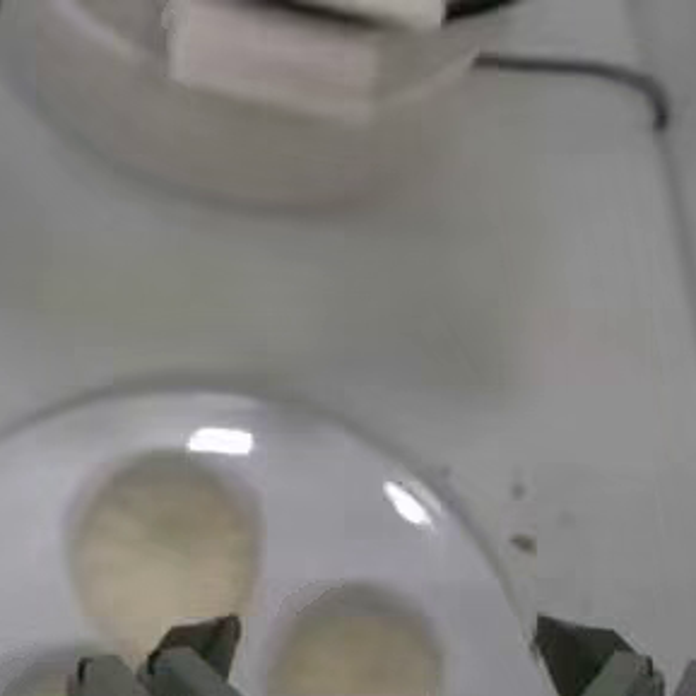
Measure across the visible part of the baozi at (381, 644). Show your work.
True size ≈ 7.6 cm
Edges: (278, 644), (439, 644)
Size in pixels = 439 - 278 = 161 px
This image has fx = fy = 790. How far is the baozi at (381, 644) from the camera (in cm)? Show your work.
Distance from the camera = focal length × true size / size in pixels = 790 × 7.6 / 161 = 37.3 cm
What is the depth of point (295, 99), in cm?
39.0
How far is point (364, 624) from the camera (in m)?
0.365
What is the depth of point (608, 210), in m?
0.451
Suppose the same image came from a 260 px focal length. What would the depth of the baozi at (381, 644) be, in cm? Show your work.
Distance from the camera = focal length × true size / size in pixels = 260 × 7.6 / 161 = 12.3 cm
